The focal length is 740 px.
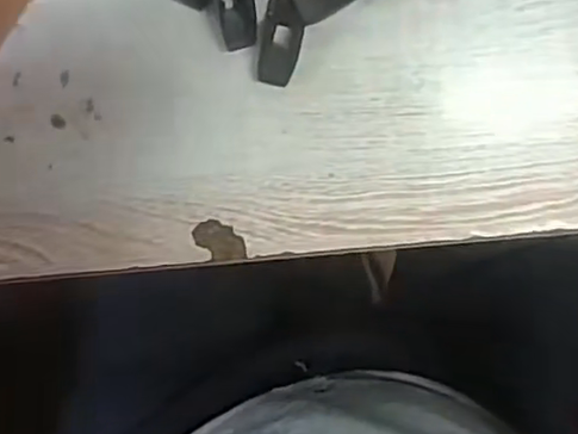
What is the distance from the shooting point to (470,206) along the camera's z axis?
364mm

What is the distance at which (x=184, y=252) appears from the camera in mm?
364

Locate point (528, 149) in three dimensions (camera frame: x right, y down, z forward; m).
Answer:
(0.114, -0.032, 0.360)

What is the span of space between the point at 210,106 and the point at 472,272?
17.35 inches

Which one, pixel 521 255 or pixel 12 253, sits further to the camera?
pixel 521 255

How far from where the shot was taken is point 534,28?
350 millimetres

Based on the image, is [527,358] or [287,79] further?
[527,358]

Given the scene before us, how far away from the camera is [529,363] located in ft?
2.319

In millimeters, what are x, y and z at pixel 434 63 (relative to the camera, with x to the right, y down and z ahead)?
(69, -73, 352)

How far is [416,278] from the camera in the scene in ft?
2.448

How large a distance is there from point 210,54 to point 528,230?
0.578ft

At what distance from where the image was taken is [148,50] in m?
0.347

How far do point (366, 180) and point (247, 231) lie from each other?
0.207ft

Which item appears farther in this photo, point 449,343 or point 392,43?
point 449,343

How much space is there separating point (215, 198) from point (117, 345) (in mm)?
257

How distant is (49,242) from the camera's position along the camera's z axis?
1.187 ft

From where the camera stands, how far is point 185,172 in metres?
0.358

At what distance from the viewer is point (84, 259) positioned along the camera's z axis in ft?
1.194

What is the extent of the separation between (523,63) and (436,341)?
1.436 ft

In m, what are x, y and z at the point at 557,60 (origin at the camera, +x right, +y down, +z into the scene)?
(0.126, -0.074, 0.353)

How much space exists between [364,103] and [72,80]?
0.142 m
